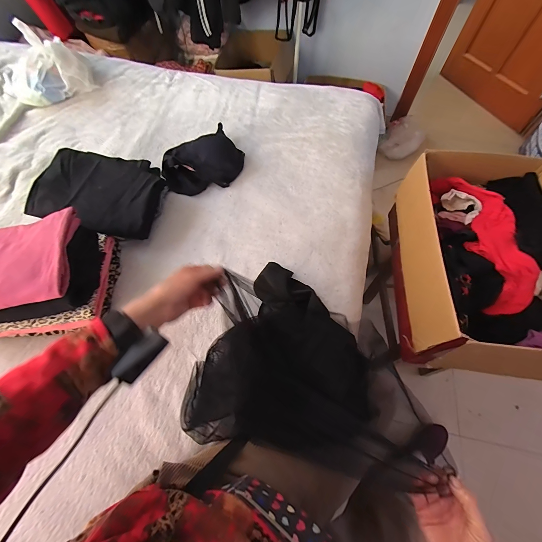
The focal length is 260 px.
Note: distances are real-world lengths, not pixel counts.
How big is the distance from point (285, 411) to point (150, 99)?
963 mm

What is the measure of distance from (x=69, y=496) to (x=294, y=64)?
1.657 m

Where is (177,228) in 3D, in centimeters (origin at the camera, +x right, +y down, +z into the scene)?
(-22.5, -10.2, 63.4)

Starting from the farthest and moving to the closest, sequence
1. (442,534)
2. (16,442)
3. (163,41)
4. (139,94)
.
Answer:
(163,41), (139,94), (442,534), (16,442)

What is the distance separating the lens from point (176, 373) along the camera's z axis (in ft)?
1.656

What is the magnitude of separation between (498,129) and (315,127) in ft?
5.597

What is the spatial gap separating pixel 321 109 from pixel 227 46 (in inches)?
32.72

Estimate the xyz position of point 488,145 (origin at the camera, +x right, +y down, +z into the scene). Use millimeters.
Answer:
(1463, -846, 1770)

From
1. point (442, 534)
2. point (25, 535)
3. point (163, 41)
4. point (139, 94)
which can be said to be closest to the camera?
point (442, 534)

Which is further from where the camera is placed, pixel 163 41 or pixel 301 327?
pixel 163 41

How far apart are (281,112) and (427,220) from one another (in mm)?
538

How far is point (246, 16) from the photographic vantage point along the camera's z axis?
121.4 centimetres

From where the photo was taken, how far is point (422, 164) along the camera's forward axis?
61.4 centimetres

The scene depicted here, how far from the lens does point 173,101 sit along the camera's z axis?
32.91 inches

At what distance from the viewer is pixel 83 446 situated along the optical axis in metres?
0.449

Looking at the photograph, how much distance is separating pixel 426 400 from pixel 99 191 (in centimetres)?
130.1

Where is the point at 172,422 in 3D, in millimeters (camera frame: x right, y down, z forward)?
(-176, 271, 472)

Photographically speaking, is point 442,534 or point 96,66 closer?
point 442,534

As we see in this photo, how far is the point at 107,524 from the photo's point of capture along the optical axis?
0.264m

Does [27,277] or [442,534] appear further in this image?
[27,277]

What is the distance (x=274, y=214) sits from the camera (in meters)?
0.652

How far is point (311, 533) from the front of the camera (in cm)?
30.7

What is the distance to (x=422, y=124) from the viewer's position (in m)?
2.011
